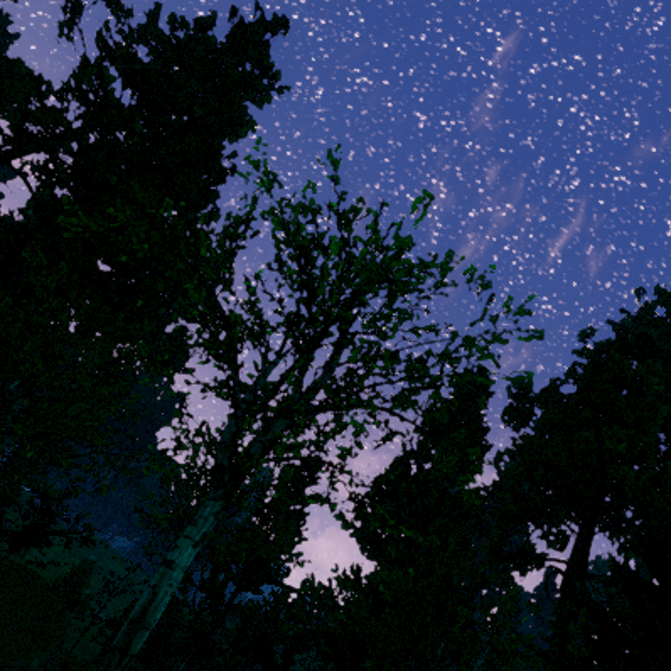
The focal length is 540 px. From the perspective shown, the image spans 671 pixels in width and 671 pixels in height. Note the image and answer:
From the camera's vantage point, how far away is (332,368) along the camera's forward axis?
23318mm

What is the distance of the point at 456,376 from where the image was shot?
2128cm

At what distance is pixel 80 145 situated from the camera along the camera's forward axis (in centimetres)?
3260

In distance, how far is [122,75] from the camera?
127ft

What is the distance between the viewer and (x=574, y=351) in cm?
2471

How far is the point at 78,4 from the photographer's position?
3525 centimetres

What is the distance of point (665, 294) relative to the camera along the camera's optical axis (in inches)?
2123

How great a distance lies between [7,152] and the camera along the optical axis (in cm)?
3542

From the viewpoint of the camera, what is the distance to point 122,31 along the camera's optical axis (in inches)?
1539

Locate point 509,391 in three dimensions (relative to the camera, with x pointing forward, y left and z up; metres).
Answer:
(44.99, -15.50, -5.10)
